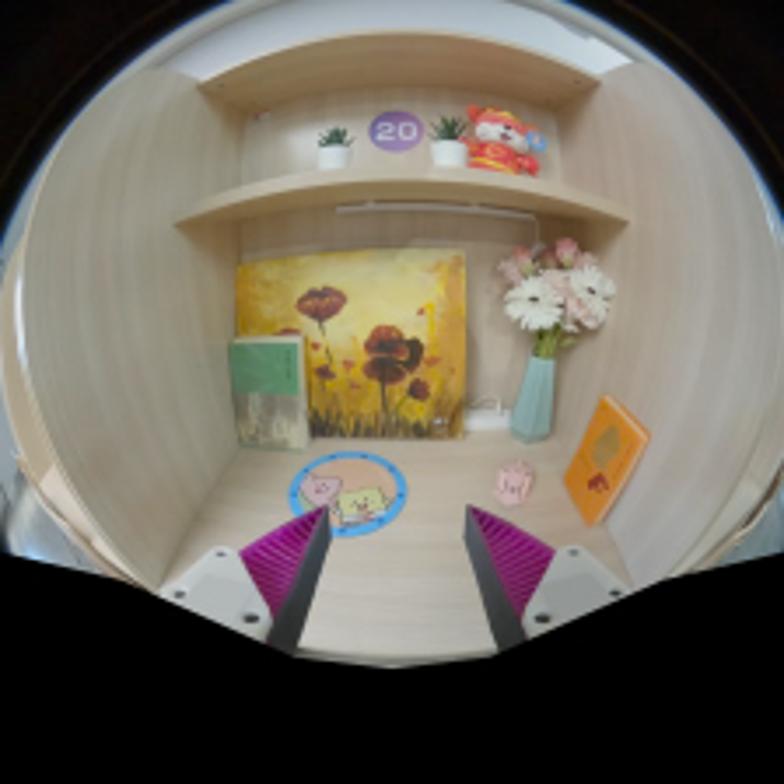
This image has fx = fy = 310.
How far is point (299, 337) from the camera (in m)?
0.594
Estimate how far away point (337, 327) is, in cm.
60.7
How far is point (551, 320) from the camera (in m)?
0.468
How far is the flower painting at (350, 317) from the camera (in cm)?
65.6
